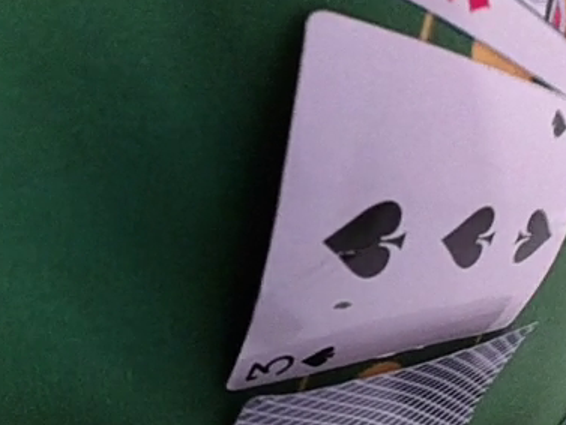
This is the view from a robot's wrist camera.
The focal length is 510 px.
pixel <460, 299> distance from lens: 10.1 cm
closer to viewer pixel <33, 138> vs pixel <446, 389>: pixel <33, 138>
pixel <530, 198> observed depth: 9.9 cm
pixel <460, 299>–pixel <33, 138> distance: 8.5 cm
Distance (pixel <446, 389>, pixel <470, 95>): 7.2 cm
